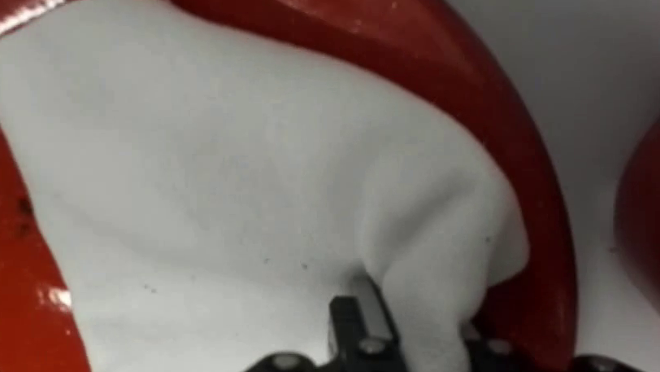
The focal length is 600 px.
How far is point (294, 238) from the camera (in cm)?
17.3
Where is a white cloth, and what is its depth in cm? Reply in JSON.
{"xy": [245, 174], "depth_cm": 17.1}
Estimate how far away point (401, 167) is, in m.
0.16
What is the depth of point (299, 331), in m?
0.18
